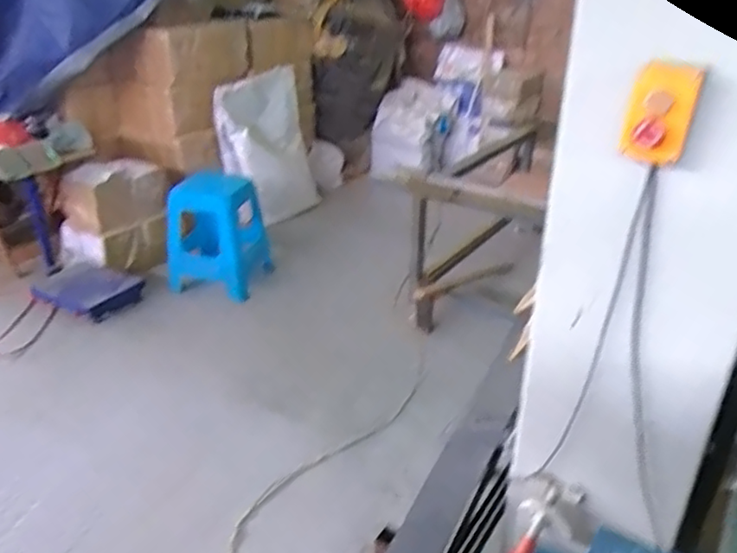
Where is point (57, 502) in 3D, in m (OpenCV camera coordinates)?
(-0.850, 0.618, 1.697)

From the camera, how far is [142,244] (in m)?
2.622

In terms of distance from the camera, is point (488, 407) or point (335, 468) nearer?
point (488, 407)

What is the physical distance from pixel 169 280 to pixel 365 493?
50.37 inches

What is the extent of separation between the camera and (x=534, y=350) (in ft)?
3.521

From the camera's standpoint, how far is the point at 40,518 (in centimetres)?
163.0

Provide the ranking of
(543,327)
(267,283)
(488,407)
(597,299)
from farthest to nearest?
(267,283) → (488,407) → (543,327) → (597,299)

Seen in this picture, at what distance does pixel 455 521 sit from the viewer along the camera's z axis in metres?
1.187

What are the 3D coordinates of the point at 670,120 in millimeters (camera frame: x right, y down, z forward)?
(364, -188, 747)

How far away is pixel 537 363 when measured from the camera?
42.02 inches

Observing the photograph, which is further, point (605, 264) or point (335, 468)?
point (335, 468)

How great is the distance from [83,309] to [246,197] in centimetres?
79.5

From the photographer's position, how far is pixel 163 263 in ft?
8.545

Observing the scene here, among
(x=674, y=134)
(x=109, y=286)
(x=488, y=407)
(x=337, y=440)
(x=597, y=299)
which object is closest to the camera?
(x=674, y=134)

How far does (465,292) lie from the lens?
7.675 feet

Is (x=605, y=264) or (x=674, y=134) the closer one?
(x=674, y=134)

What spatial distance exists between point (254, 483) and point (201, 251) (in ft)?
3.485

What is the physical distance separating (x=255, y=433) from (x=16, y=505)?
777 mm

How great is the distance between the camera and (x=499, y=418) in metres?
1.265

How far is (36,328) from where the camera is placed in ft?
7.525

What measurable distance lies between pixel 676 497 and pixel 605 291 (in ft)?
1.127

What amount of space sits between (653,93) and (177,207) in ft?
6.986

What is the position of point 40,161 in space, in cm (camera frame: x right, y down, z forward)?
(-128.7, -45.3, 243.3)
